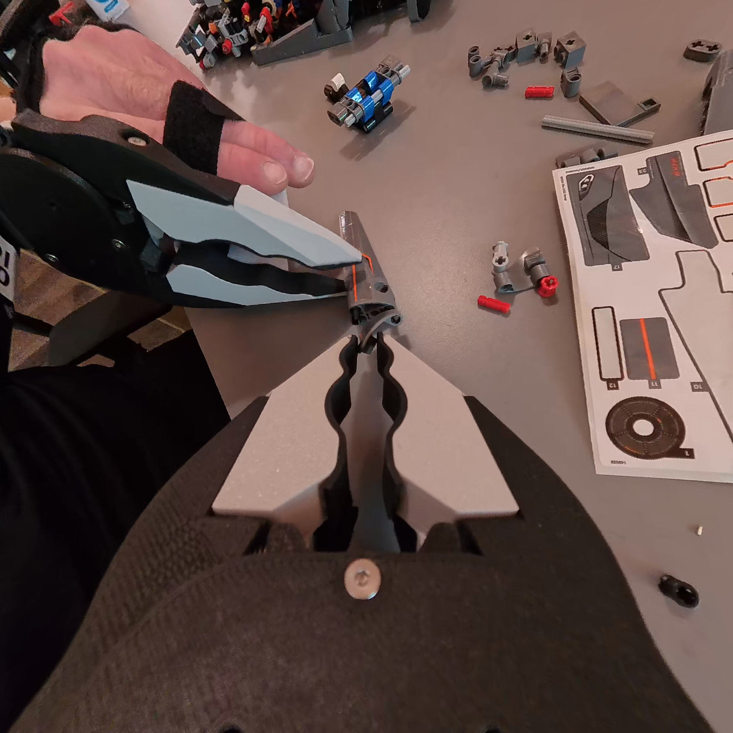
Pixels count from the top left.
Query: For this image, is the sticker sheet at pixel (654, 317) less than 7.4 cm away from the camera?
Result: No.
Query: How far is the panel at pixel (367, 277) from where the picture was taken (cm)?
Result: Approx. 17.0 cm.
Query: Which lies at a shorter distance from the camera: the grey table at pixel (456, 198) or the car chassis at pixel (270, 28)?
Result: The grey table.
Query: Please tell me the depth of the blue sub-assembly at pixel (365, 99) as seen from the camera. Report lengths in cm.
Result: Approx. 20.4 cm.
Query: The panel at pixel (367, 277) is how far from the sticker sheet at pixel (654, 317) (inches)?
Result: Approx. 5.1 in.
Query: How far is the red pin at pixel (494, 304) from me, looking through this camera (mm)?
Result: Approx. 152 mm.
